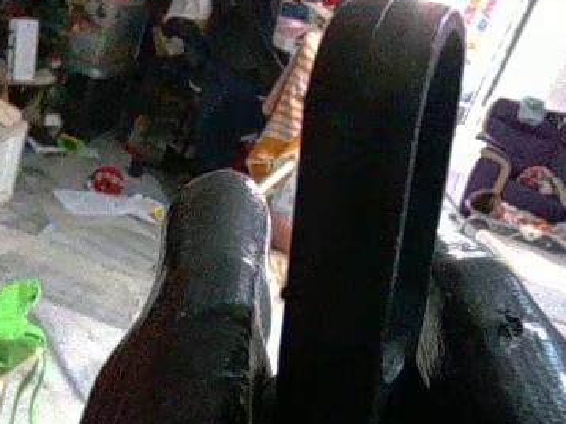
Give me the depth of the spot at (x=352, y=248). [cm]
around 6.1 centimeters
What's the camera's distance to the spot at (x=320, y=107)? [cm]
around 6.3 centimeters
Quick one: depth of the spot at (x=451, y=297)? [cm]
around 6.9 centimeters
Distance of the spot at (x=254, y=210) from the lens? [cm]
around 9.2 centimeters
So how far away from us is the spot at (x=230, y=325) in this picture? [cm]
around 6.5 centimeters
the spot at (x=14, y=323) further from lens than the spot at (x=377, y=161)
yes
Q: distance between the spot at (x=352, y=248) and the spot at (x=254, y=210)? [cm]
around 3.3 centimeters
